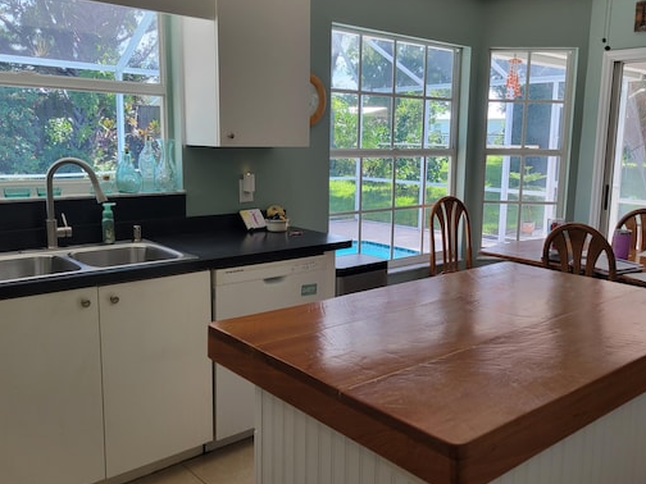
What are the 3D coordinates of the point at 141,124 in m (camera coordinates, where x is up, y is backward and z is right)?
(0.59, -2.97, -0.91)

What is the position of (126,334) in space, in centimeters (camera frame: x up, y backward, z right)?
(-35, -227, -74)

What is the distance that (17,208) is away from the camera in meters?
2.52

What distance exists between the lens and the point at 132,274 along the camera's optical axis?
2234 mm

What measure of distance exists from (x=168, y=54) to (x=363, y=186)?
162 cm

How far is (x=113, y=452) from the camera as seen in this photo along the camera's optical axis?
229 cm

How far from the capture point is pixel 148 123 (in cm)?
299

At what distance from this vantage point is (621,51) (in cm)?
429

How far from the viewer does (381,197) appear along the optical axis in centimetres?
419

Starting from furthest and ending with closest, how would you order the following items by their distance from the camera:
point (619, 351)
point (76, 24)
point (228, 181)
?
1. point (228, 181)
2. point (76, 24)
3. point (619, 351)

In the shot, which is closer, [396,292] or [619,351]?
[619,351]

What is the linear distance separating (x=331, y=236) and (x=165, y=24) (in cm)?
133

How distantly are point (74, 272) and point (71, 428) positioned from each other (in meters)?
0.56

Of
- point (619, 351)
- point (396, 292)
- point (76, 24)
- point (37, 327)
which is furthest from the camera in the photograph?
point (76, 24)

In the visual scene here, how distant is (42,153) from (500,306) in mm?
2132

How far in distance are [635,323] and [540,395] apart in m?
0.58

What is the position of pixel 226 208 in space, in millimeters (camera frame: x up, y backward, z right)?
(185, -3206, -523)

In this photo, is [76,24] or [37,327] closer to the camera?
[37,327]

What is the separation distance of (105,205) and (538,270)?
186 centimetres

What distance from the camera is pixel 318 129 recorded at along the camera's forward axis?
3.58m

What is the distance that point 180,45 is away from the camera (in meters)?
2.92

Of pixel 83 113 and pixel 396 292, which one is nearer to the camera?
pixel 396 292

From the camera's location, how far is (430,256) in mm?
4195
